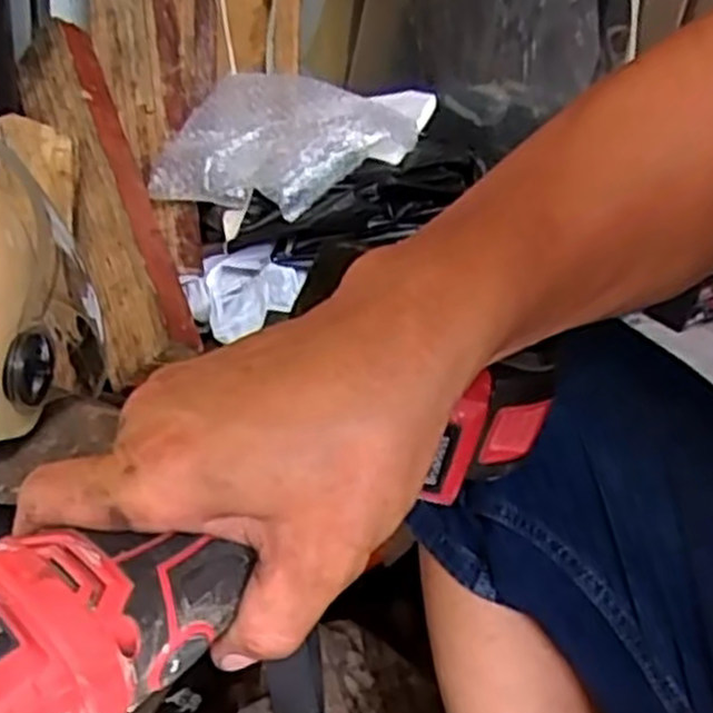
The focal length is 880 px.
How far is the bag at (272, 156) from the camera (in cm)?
105.7
